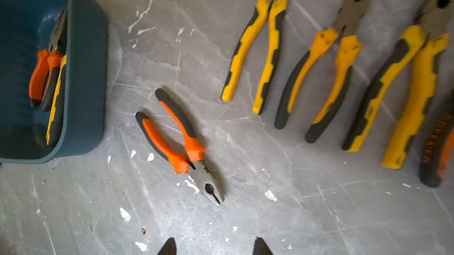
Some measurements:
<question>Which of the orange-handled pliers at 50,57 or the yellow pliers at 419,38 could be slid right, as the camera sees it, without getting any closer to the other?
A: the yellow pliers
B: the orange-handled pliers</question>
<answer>A</answer>
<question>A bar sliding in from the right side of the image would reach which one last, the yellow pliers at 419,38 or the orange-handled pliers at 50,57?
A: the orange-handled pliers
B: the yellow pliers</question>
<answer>A</answer>
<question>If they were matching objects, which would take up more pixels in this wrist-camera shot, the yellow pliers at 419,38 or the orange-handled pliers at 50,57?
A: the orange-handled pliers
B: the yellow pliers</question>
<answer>B</answer>
